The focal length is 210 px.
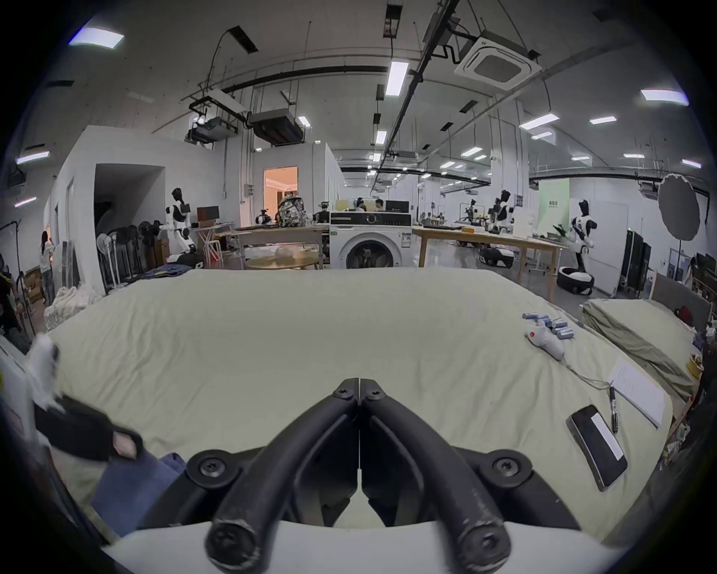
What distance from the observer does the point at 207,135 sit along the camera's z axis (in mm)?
3706

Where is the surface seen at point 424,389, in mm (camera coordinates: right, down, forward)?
(107, 168, 312)

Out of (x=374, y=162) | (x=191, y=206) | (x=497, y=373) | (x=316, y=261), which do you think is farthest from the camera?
(x=374, y=162)

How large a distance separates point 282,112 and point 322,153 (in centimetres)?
190.0

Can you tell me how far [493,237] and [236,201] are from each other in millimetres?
6158

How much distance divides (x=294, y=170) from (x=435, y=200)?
196.87 inches

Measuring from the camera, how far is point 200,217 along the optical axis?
405.0 cm

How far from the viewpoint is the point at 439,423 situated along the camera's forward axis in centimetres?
24.7

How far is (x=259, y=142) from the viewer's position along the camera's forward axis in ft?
17.435

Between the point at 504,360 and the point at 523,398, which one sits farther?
the point at 504,360

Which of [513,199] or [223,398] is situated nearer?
[223,398]

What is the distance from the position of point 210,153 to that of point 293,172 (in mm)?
2668

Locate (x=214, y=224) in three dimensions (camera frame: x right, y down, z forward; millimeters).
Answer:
(-3473, -1501, 4215)

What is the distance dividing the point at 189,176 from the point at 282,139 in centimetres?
274.6

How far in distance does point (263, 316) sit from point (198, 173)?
608.1cm

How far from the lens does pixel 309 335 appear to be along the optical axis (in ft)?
1.531

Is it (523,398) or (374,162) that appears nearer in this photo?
(523,398)

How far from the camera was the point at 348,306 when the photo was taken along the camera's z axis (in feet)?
2.024

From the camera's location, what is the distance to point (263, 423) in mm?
244

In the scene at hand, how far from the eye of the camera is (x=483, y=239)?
4.751ft

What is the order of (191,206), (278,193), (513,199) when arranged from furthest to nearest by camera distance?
(278,193) → (513,199) → (191,206)

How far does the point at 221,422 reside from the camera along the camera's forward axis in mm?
228

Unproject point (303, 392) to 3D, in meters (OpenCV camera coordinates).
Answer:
(-0.089, 0.170, 0.308)
